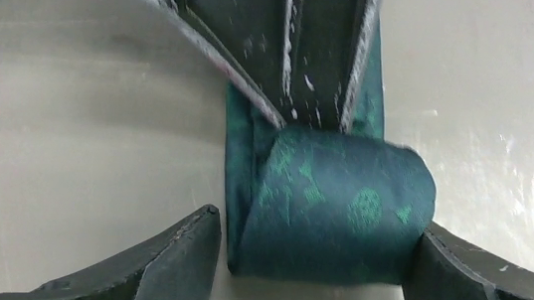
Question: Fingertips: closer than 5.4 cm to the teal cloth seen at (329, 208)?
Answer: yes

